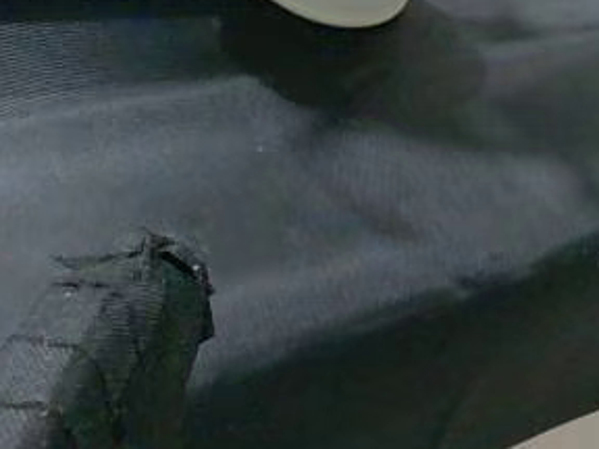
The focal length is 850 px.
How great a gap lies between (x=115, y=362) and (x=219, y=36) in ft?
0.603

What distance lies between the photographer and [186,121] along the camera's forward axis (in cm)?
22.4

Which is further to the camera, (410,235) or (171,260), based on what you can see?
(410,235)

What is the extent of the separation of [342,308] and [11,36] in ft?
0.369

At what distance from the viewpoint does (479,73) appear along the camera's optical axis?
27.5cm

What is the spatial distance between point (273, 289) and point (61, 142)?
0.062 m

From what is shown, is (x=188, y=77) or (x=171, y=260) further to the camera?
(x=188, y=77)

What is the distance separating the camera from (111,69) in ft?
0.754

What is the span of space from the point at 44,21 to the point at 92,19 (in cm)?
1.3

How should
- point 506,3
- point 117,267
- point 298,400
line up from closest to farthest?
point 117,267 < point 298,400 < point 506,3

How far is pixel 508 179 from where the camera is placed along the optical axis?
24.3cm

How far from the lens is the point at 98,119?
217 mm

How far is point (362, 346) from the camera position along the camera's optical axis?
0.202 m

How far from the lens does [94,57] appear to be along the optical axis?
231 millimetres

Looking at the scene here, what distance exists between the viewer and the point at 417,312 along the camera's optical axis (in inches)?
8.22

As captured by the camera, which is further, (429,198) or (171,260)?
(429,198)

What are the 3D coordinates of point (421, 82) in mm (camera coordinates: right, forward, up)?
(38, 262, 45)

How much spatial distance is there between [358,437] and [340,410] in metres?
0.015

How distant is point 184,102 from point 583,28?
0.571 feet

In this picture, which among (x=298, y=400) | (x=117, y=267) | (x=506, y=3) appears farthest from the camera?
(x=506, y=3)

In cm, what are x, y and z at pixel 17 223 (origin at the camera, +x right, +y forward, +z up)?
(-6.0, 19.2, 0.0)

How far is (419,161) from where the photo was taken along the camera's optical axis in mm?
238

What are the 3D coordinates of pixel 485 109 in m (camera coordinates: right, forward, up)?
(0.059, 0.262, 0.037)
